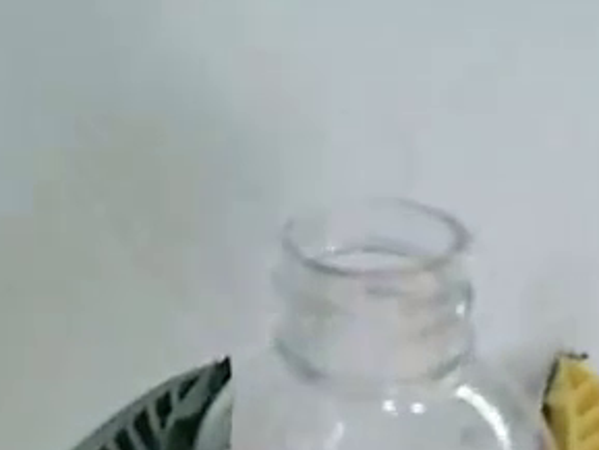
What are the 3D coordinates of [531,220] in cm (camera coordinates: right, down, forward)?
(7.3, -0.1, 29.1)

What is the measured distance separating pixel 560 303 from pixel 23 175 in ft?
0.548

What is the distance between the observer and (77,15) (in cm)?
31.9

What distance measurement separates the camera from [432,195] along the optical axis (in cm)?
29.2

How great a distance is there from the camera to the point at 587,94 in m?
0.315

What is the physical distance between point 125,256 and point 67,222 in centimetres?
2.1

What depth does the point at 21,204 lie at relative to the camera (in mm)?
283

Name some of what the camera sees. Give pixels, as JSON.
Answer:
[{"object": "uncapped bottle", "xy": [374, 274]}]

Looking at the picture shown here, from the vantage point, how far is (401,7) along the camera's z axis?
1.076ft

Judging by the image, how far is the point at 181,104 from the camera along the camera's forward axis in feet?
0.998

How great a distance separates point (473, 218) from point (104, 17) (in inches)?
5.56

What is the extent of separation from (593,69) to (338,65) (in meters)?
0.089

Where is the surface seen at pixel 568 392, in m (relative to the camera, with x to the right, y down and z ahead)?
(0.033, 0.021, 0.114)

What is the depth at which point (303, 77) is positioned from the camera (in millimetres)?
312

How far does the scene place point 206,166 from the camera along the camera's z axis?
0.294 meters
